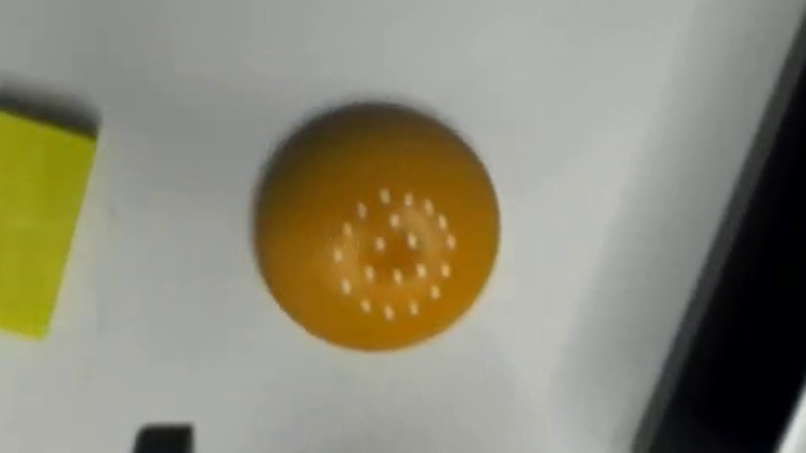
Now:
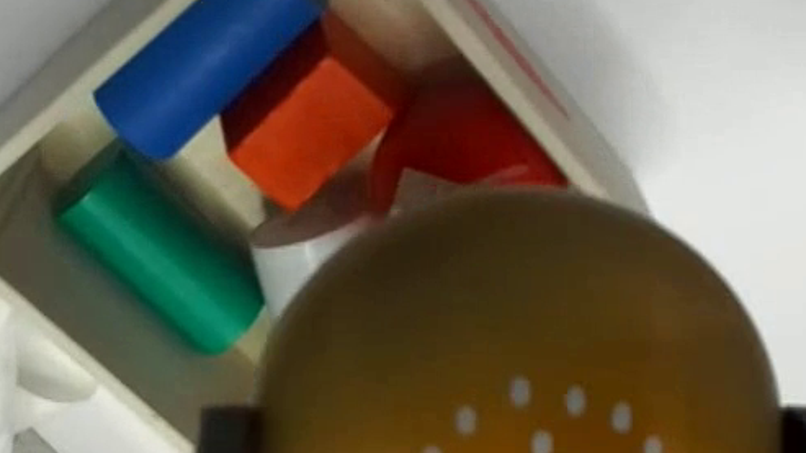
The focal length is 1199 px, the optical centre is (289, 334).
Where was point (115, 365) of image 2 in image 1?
out of view
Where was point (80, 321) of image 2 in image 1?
out of view
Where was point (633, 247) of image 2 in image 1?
moved
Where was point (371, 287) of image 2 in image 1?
moved
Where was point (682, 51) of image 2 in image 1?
out of view
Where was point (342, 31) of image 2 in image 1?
out of view
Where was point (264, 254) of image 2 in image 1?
out of view
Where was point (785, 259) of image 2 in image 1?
out of view
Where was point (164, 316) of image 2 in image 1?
out of view
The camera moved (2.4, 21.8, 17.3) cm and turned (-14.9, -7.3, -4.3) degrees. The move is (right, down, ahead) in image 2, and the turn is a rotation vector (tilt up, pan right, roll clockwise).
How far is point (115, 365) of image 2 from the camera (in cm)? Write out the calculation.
In image 1: out of view, so can't triangulate
Estimated depth: about 32.6 cm
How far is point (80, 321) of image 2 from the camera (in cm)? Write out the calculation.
In image 1: out of view, so can't triangulate
Estimated depth: about 32.5 cm
